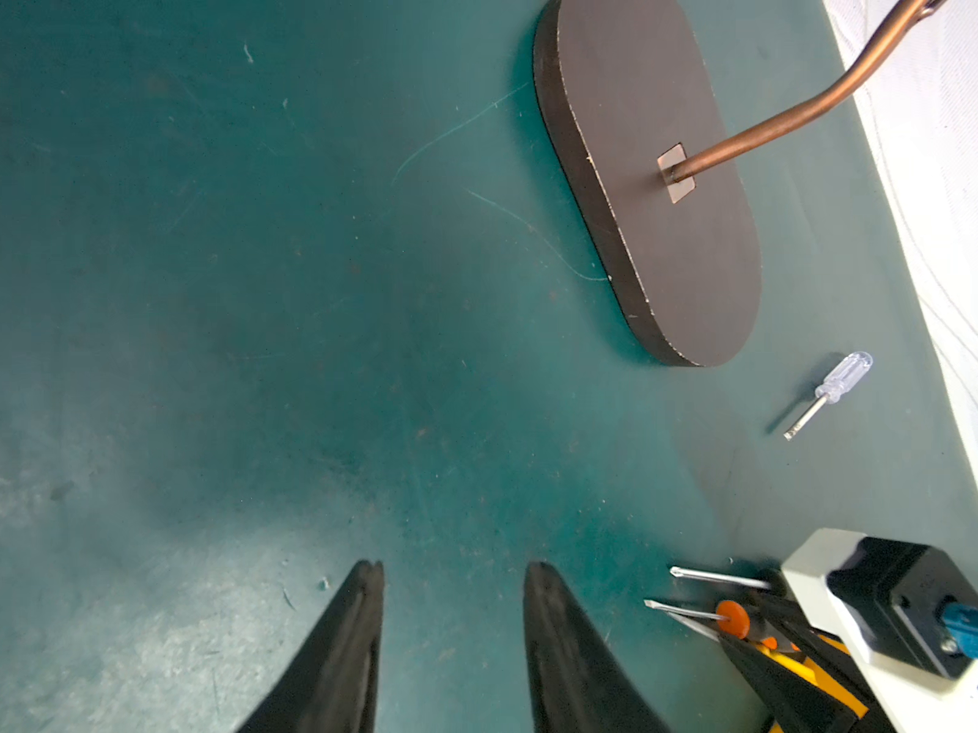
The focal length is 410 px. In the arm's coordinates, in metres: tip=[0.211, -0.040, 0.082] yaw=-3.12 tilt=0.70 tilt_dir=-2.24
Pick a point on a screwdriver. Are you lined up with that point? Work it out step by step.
Screwdriver: at (854, 364)
Where the gripper would land if lowered vertically: (364, 502)
Error right in the image: about 0.418 m
Error up in the image: about 0.056 m
Image right, in the arm's axes = (cos(yaw), sin(yaw)) = (cos(-3.12), sin(-3.12)) = (-1.000, -0.022)
Image up, in the arm's axes = (-sin(yaw), cos(yaw)) = (0.022, -1.000)
Move = error right * image right + error up * image up = 0.418 * (-1.000, -0.022) + 0.056 * (0.022, -1.000) = (-0.417, -0.065) m
New position = tip + move = (0.211, -0.040) + (-0.417, -0.065) = (-0.206, -0.105) m
Length of the move = sqrt((-0.417)^2 + (-0.065)^2) = 0.422 m
Lined up (within 0.02 m)? 0.422 >= 0.02, so no
